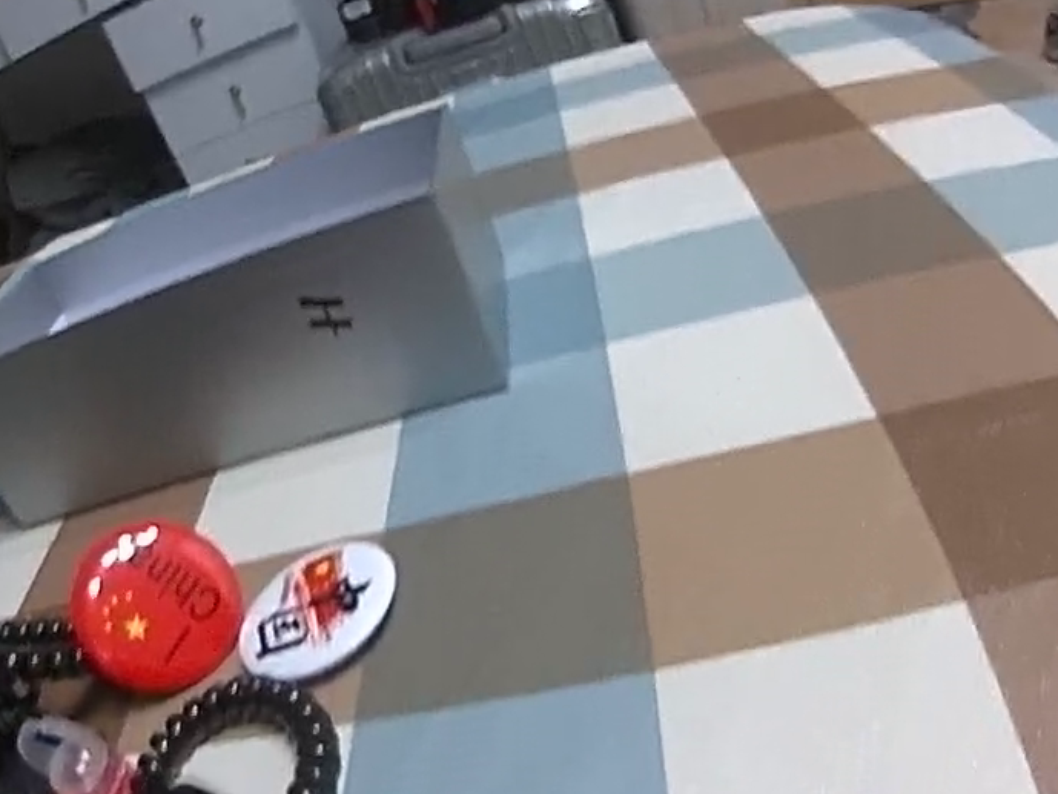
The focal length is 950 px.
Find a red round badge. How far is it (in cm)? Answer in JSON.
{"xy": [152, 588], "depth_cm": 22.6}
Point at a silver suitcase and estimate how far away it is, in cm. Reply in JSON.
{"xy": [407, 69], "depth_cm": 130.3}
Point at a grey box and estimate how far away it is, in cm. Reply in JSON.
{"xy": [323, 291], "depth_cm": 25.5}
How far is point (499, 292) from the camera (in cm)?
31.1
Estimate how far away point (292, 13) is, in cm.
146.8
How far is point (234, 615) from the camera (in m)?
0.23
